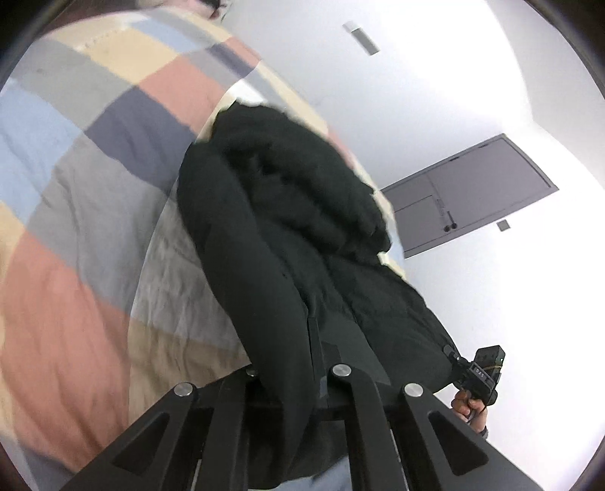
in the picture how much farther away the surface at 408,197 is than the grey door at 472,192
0.50m.

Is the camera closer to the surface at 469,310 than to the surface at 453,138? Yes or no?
Yes.

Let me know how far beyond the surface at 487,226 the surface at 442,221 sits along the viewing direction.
0.30m.

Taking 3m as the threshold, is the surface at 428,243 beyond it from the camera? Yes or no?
No.

